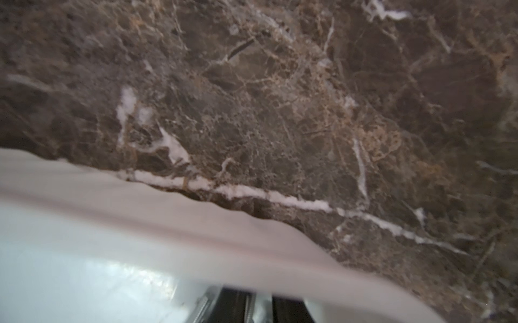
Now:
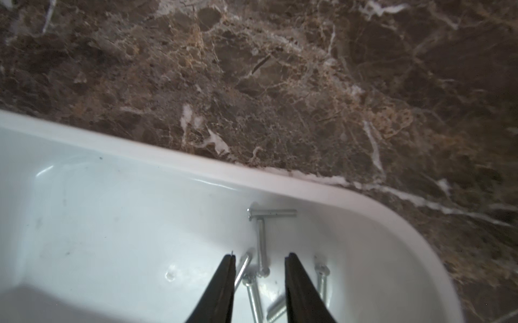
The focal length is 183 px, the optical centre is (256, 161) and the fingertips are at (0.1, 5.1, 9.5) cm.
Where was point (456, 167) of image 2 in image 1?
[432, 196]
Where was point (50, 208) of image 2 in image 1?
out of view
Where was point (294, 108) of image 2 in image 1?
[279, 113]
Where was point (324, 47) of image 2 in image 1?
[320, 43]
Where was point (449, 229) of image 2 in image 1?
[419, 258]
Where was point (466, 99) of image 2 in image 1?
[448, 128]
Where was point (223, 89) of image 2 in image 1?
[186, 74]
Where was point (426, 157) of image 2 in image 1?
[408, 185]
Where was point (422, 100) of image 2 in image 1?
[411, 123]
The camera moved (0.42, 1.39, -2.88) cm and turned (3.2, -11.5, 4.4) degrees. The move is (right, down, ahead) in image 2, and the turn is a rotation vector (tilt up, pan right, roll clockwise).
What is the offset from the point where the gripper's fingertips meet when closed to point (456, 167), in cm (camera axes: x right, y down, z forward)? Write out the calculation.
In image 1: (432, 196)
Lens distortion: small
Corrected for the turn = (432, 196) rotated by (-3.2, 11.5, -4.4) degrees = (528, 199)
Parallax in x = 528 − 456 = 72 px
Pixels from centre = 528 − 256 = 272 px
Depth = (focal length × move right − pixels from centre × move ahead) / parallax = (183 × 0.42 − 272 × (-2.88)) / 72 = (76.86 − (-783.36)) / 72 = 860.22 / 72 = 11.9 cm
Right of the camera = (x − centre x) × depth / focal length = (456 − 256) × 11.9 / 183 = 13.0 cm
Down from the camera = (y − centre y) × depth / focal length = (167 − 161) × 11.9 / 183 = 0.4 cm
Offset = (right, down, depth) − fingertips = (13.0, 0.4, 11.9) − (0.1, 5.1, 9.5) = (12.9, -4.7, 2.4) cm
Between the fingers? no
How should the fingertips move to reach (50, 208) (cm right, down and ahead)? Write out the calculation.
In image 1: out of view, so can't triangulate
Depth ≈ 13.2 cm
Right of the camera ≈ -15.0 cm
Down from the camera ≈ 3.1 cm
Offset = (right, down, depth) − fingertips = (-15.0, 3.1, 13.2) − (0.1, 5.1, 9.5) = (-15.1, -2.0, 3.7) cm
Between the fingers? no
